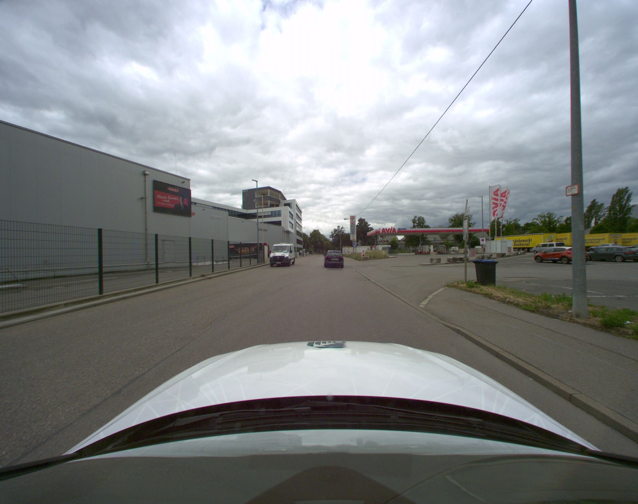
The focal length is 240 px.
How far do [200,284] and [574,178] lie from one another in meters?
12.7

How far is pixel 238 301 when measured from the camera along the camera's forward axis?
7306 mm

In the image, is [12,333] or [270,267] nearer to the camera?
[12,333]

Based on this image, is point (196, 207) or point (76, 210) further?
point (196, 207)

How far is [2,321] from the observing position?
514cm

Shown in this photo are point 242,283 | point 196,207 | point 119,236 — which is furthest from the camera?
point 196,207

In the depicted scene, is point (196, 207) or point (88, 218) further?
point (196, 207)

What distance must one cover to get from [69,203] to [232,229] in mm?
38618

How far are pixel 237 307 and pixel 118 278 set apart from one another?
13.5 meters

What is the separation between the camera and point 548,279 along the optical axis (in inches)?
456

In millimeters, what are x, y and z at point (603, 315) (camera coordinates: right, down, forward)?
(4960, 1133, 4226)

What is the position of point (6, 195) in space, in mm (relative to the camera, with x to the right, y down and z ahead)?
(-19317, -3294, 14545)

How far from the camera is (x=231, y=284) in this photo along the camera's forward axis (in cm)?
1109

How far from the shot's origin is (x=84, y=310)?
635 cm

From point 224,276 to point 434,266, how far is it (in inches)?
645

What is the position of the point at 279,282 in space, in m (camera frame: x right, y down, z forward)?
(-2.16, 1.55, 11.59)

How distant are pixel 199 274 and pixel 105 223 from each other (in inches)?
417

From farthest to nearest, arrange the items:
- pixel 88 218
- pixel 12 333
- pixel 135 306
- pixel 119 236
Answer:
pixel 119 236, pixel 88 218, pixel 135 306, pixel 12 333

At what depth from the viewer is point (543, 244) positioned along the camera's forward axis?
4059 cm

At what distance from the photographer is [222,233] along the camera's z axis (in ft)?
150

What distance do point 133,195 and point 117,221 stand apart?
8.95 feet

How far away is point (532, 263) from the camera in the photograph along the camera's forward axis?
23085 millimetres

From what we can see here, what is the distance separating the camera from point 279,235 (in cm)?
7463
